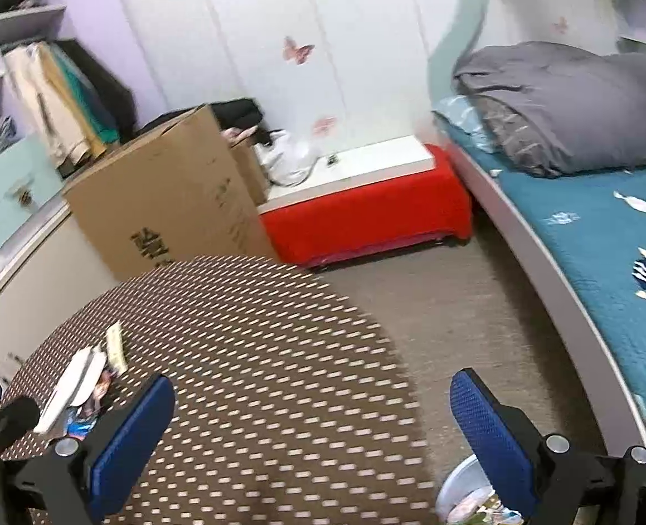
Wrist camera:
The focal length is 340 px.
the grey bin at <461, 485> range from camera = 53.5 cm
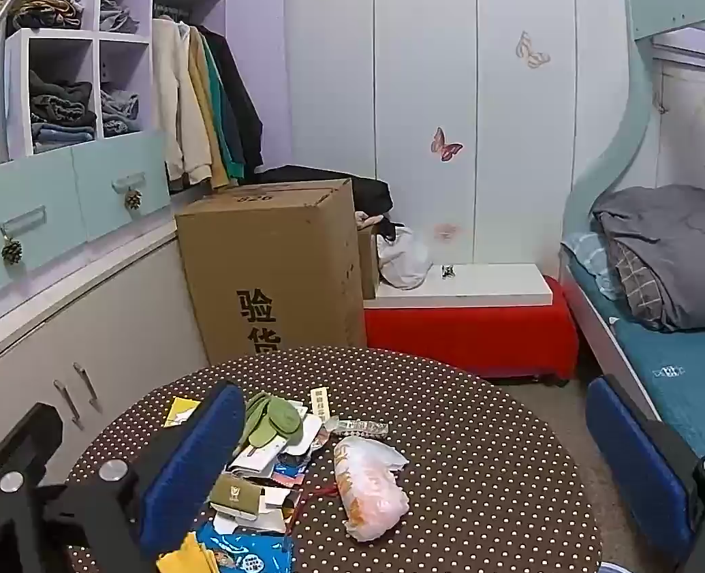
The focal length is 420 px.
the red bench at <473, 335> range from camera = 142.2 cm
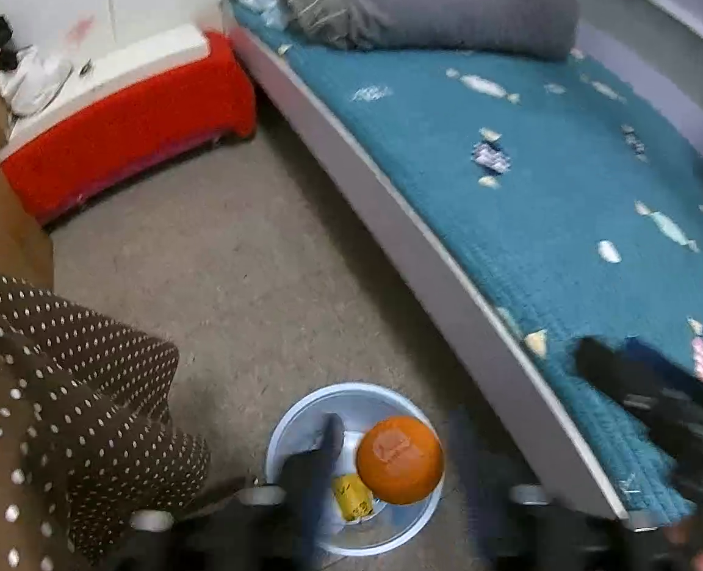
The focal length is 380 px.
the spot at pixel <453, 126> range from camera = 60.4 cm
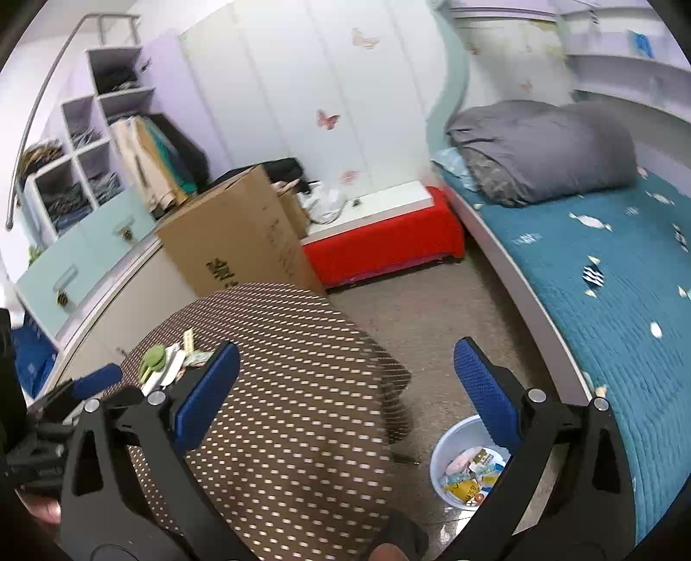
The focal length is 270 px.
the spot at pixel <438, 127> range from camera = 123.8 cm
